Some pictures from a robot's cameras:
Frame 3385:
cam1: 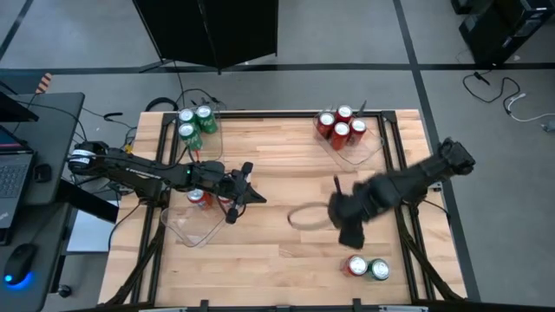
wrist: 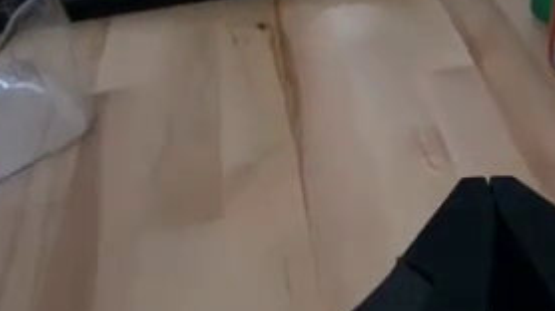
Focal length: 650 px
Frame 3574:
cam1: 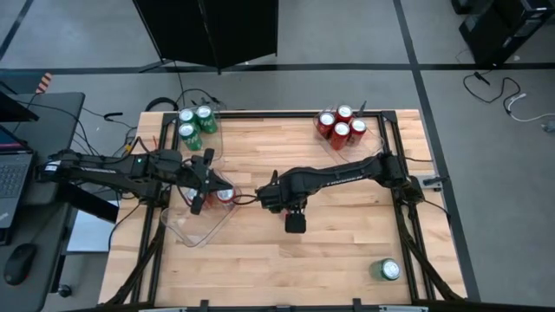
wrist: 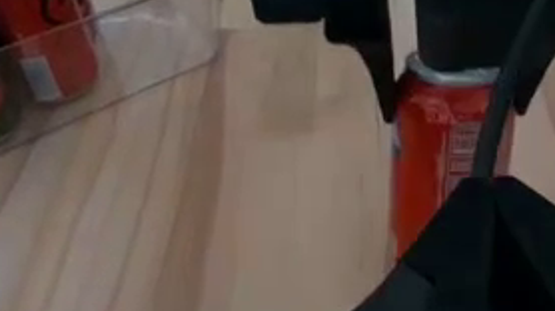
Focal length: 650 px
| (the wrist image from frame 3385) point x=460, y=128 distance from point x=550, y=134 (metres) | 0.058 |
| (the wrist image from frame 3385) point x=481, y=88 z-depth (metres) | 0.437 |
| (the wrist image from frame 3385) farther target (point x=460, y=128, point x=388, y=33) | point x=388, y=33 |
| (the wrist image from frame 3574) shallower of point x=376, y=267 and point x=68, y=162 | point x=376, y=267 |
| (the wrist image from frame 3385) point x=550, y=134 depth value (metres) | 0.390 |
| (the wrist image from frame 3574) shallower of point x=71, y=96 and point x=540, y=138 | point x=540, y=138 |
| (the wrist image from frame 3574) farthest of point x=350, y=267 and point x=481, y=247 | point x=350, y=267 |
